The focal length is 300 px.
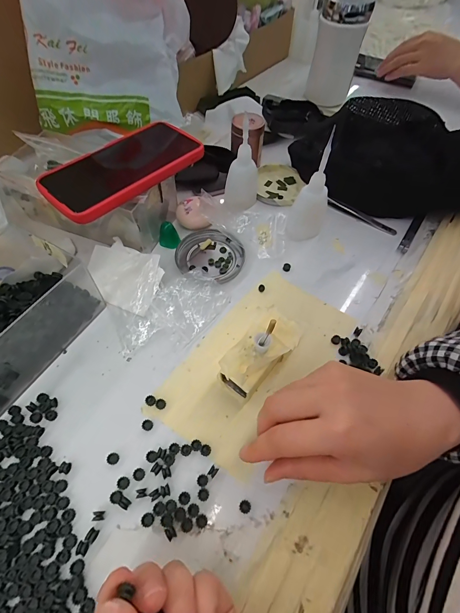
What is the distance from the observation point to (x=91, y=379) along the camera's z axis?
27.7 centimetres

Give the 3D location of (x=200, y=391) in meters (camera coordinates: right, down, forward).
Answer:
(-0.027, 0.078, 0.273)

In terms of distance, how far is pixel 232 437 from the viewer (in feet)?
0.83

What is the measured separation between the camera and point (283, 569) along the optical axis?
0.21m

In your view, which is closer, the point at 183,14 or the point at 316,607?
the point at 316,607

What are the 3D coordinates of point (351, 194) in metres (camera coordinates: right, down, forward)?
(0.156, -0.144, 0.385)

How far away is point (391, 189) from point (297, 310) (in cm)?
19.3

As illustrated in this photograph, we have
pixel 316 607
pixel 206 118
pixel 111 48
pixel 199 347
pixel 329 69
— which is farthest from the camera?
pixel 329 69

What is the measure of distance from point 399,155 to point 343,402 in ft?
1.01

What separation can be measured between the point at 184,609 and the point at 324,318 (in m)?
0.25

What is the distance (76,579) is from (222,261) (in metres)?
0.30

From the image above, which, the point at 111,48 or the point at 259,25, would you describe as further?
the point at 259,25

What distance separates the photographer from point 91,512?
0.731 ft

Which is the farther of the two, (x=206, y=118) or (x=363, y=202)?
(x=206, y=118)

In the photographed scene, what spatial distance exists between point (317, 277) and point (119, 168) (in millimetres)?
425

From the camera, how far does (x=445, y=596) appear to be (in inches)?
6.72

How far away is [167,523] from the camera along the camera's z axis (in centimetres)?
21.9

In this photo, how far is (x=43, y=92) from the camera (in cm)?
37.6

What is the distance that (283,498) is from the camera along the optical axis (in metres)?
0.23

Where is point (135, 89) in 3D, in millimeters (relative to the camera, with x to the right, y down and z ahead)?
(-129, -295, 406)

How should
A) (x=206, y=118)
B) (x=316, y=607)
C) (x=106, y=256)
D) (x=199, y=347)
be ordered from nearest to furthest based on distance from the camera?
(x=316, y=607) < (x=199, y=347) < (x=106, y=256) < (x=206, y=118)

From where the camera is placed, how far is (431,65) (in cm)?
52.9
